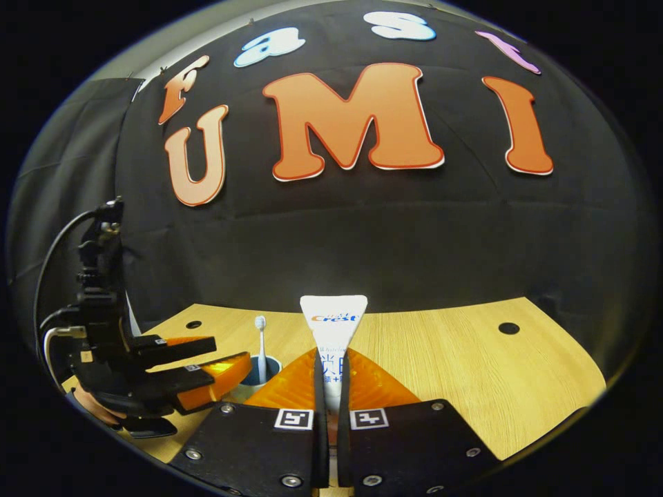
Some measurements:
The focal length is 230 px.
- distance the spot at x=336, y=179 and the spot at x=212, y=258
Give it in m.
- About 0.439 m.
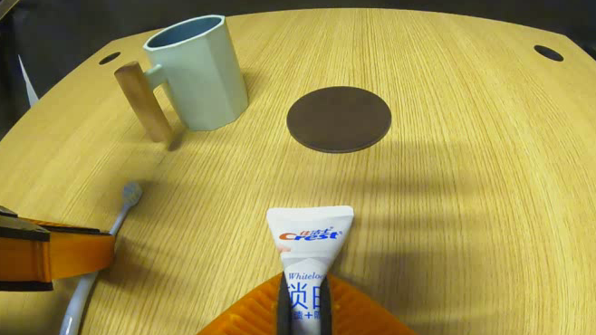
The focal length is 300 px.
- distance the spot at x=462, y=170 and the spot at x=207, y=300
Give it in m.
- About 0.193 m.
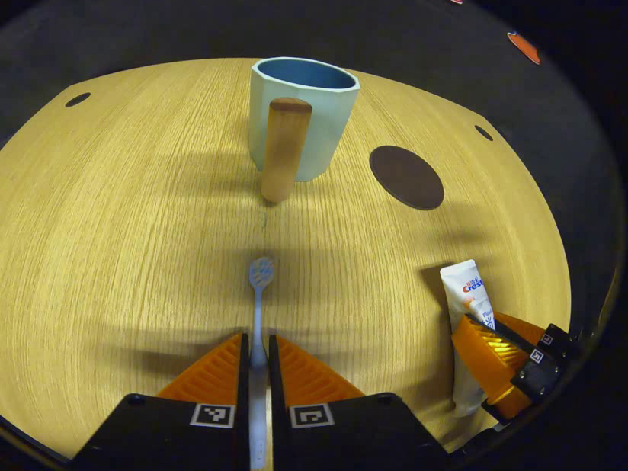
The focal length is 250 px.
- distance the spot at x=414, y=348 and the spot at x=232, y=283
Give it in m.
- About 0.152 m.
